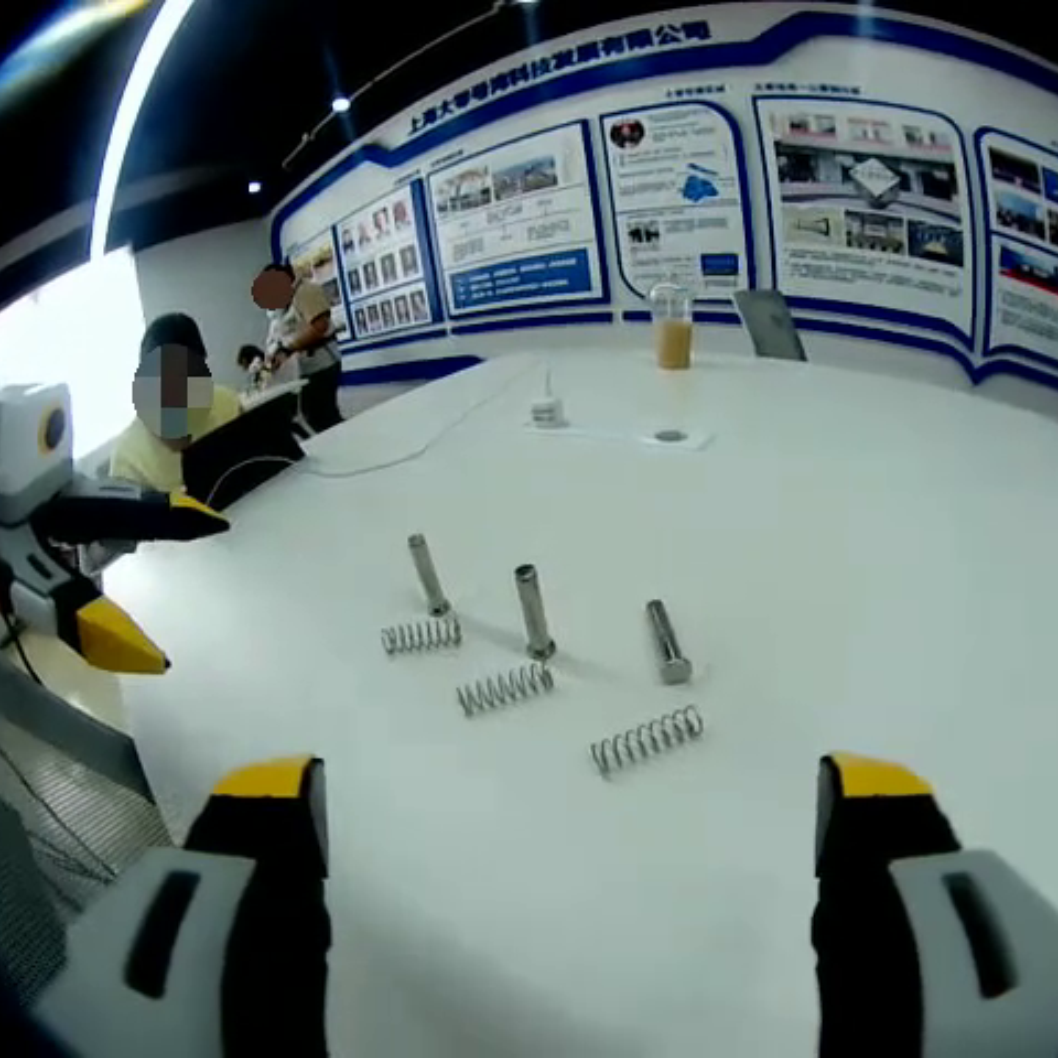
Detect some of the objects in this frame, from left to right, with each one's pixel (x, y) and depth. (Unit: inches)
- laptop: [228, 463], 22.0 in
- metal spring: [422, 635], 11.3 in
- metal bolt: [437, 602], 11.9 in
- metal spring: [483, 695], 9.4 in
- metal bolt: [541, 646], 10.2 in
- small white device: [547, 411], 23.0 in
- metal spring: [618, 752], 7.9 in
- metal bolt: [675, 668], 9.0 in
- gray mesh chair: [765, 316], 42.6 in

